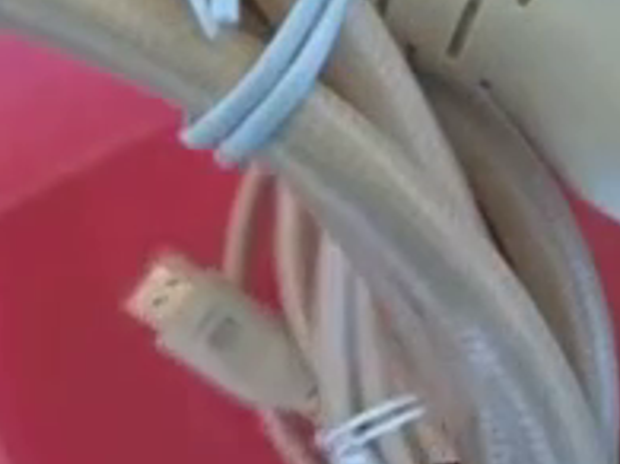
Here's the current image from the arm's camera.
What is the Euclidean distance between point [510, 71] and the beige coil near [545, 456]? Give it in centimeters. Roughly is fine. 3
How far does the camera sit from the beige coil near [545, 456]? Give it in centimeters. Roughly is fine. 8
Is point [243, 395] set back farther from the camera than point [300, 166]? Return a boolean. True
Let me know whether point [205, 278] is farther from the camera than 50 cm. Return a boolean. False
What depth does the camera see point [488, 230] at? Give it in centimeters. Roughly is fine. 9
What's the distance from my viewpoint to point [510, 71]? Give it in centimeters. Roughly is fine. 9
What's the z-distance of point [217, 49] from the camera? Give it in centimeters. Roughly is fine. 8
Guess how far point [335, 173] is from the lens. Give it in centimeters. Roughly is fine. 8
